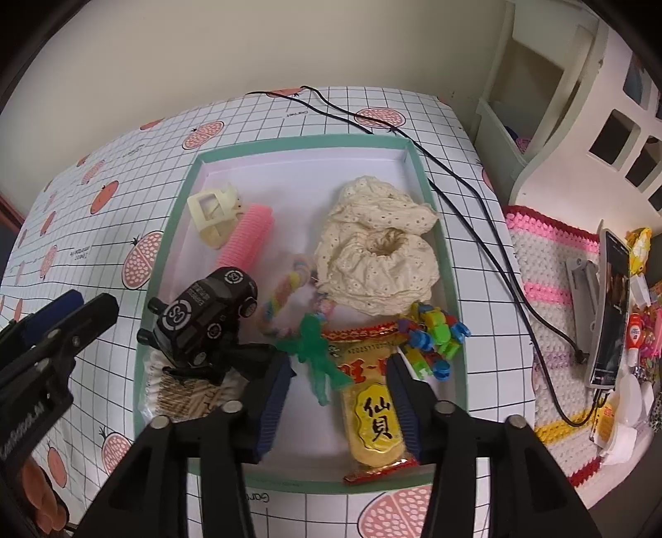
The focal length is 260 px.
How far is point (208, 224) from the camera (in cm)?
18.4
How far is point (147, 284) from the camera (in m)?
0.203
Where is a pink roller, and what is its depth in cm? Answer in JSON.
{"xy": [244, 243], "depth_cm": 18.4}
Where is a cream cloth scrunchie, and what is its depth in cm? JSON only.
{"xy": [375, 266], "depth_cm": 15.8}
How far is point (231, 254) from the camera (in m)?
0.180
